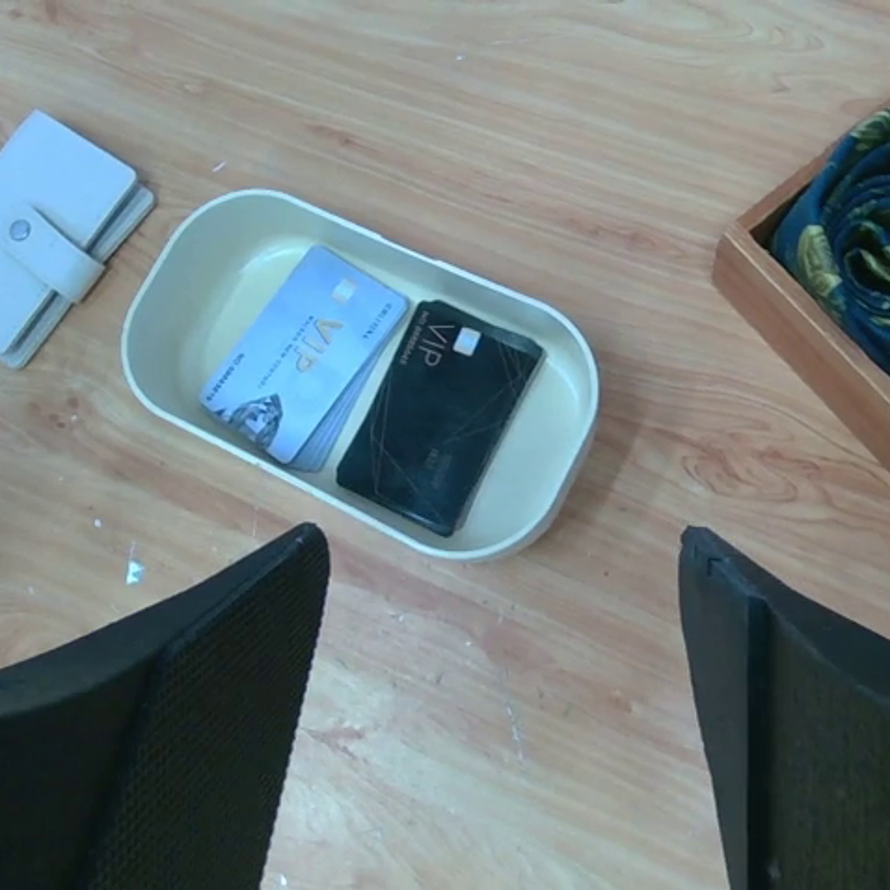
> Taking rightward in the camera view as positive, is the sideways position of the pale blue credit card at (330, 315) minus that of the gripper positive or negative?
Negative
> Which side edge, left or right, could the beige oval dish at (237, 246) reach only after the longer sideways trip?
Right
> Measuring sideways from the beige oval dish at (237, 246), which edge of the frame, left or right, could a ruler reach only in the longest distance?
Right
> On which side of the pale blue credit card at (330, 315), right or left as the camera sees it, should a brace go so it doesn't tip when the gripper pushes it sideways?
Left
